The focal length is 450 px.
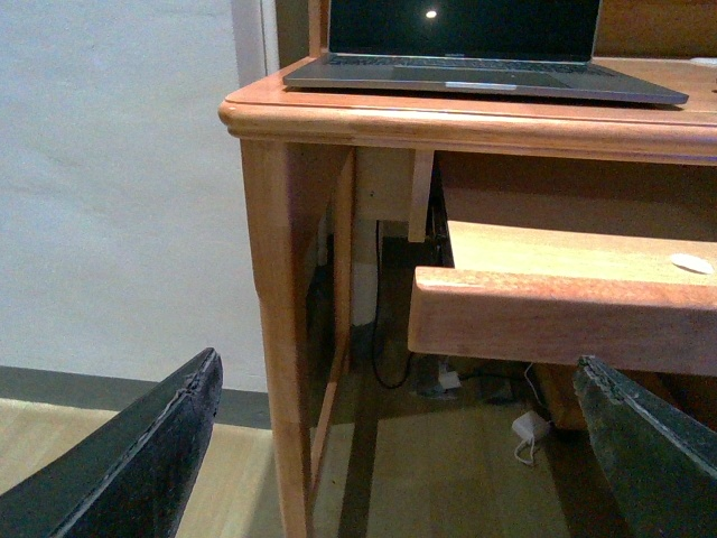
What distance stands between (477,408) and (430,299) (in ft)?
2.91

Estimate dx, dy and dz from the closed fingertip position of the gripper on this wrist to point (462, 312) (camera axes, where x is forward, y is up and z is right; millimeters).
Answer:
(122, 3, 43)

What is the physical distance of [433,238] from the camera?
361mm

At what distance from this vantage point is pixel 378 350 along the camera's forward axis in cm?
118.0

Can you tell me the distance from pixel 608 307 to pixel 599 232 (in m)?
0.13

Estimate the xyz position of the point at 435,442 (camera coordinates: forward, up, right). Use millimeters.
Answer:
(942, -352, 163)

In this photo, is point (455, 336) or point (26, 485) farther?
point (455, 336)

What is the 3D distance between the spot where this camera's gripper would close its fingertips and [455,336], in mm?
136

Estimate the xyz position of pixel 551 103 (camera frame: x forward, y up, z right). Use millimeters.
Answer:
(320, 124, 140)

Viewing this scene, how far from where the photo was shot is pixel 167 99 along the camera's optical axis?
0.60 metres

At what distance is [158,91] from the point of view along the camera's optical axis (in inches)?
23.44

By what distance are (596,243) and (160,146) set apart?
1.887ft

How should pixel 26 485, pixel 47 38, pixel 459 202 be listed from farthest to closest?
pixel 47 38 > pixel 459 202 > pixel 26 485

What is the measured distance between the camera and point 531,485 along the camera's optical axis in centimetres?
86.3

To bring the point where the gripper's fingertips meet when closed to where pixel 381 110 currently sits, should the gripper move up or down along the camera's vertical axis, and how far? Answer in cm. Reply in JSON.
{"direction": "up", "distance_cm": 13.1}

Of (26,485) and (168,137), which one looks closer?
(26,485)

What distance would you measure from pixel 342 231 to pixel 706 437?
2.699 feet

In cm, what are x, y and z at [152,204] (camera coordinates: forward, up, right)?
(68.3, 10.8, -31.5)

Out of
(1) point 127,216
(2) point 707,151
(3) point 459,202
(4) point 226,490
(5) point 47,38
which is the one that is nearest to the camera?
(2) point 707,151

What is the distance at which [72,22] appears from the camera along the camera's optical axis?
56.1 cm

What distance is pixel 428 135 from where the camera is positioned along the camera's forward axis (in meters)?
0.29

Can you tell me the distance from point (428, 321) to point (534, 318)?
0.05m

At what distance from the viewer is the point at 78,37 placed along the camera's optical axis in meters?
0.57

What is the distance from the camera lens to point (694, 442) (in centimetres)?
7.2

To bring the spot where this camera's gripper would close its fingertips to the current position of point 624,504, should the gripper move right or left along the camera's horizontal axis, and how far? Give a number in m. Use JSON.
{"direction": "right", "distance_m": 0.042}

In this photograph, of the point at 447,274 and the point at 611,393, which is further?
the point at 447,274

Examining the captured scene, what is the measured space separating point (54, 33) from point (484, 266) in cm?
63.1
